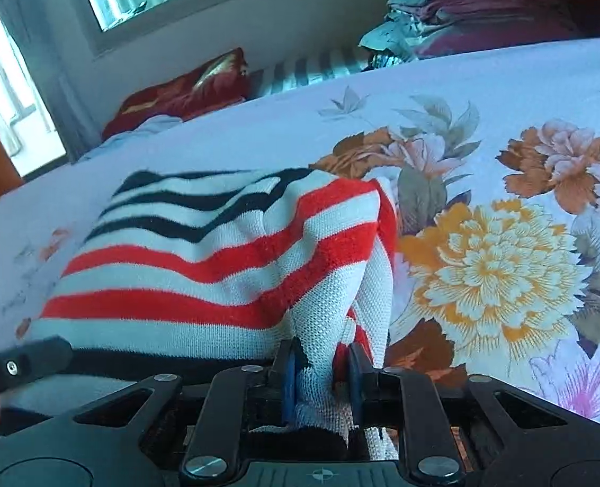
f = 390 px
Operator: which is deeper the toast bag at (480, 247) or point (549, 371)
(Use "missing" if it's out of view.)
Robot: missing
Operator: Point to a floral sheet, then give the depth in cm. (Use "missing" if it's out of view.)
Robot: (588, 209), 21 cm
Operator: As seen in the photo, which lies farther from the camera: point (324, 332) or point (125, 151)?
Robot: Point (125, 151).
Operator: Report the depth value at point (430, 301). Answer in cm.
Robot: 20 cm.
